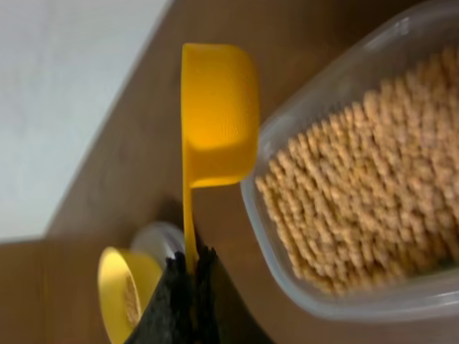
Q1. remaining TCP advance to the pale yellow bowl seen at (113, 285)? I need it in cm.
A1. About 24.2 cm

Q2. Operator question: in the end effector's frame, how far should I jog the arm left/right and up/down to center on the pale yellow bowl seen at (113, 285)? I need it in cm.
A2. Left 9.6 cm, down 24.2 cm

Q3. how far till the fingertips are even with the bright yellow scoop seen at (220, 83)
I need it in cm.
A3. About 4.6 cm

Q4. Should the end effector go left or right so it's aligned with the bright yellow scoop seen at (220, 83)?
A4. Right

